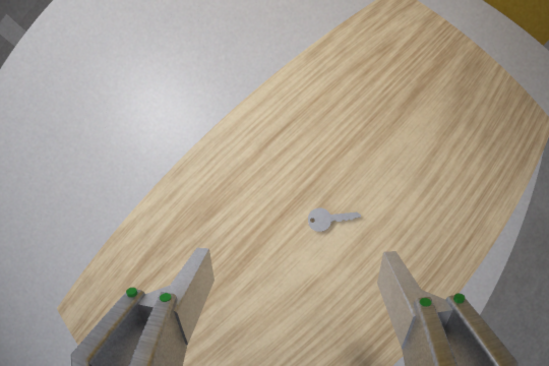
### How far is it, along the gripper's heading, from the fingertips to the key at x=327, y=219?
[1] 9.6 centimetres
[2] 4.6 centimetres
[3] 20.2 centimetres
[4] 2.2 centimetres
[1]

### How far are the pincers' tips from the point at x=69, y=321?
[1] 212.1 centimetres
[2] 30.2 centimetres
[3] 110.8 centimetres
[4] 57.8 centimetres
[2]

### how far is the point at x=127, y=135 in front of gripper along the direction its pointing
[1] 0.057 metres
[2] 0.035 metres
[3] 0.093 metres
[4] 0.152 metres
[4]

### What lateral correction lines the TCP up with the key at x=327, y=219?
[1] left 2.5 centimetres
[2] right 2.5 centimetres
[2]

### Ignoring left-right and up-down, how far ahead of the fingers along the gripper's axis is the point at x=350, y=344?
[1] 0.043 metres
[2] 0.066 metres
[1]

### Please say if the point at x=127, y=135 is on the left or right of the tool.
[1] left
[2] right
[1]

